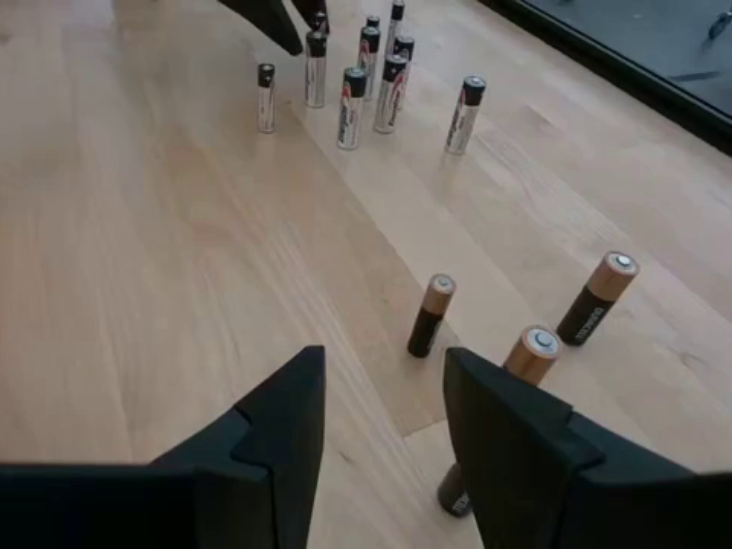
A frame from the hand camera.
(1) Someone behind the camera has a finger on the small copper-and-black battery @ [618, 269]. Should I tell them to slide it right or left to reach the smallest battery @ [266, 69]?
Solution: left
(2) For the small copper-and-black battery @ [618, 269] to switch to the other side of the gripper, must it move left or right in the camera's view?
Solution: left
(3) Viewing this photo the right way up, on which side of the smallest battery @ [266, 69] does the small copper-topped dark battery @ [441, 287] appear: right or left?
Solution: right
